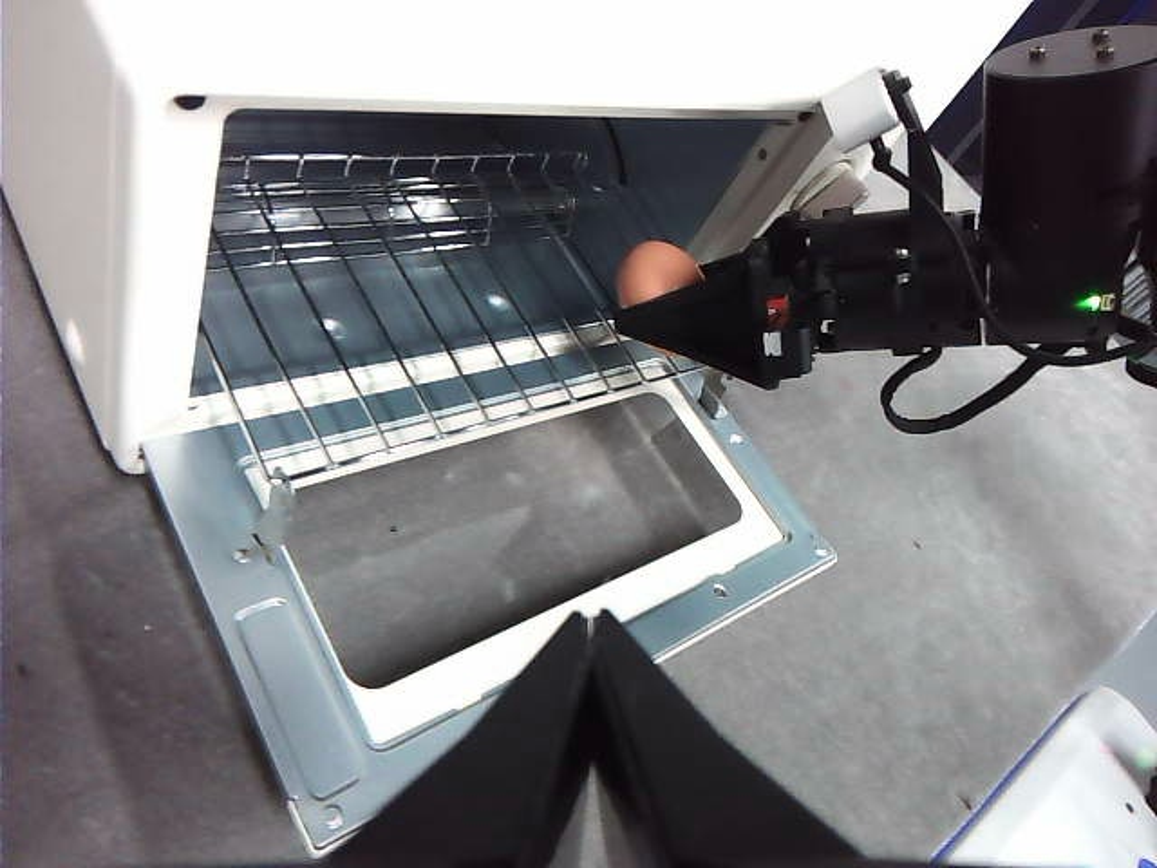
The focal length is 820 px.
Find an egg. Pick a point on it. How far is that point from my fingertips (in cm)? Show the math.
Where the fingertips would meet: pixel (598, 632), depth ≈ 12.3 cm
Egg: pixel (655, 275), depth ≈ 39.8 cm
Ahead = object depth - fingertip depth = 39.8 - 12.3 = 27.5 cm
Right of the fingertips ≈ 3.0 cm
Down from the fingertips ≈ -10.7 cm
Total distance = √(ahead² + right² + down²) = √(27.5² + 3.0² + (-10.7)²) = 29.7 cm
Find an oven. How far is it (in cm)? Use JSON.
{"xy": [107, 217], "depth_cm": 23.1}
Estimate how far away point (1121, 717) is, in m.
0.527
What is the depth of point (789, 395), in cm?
57.7
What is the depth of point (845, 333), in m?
0.351
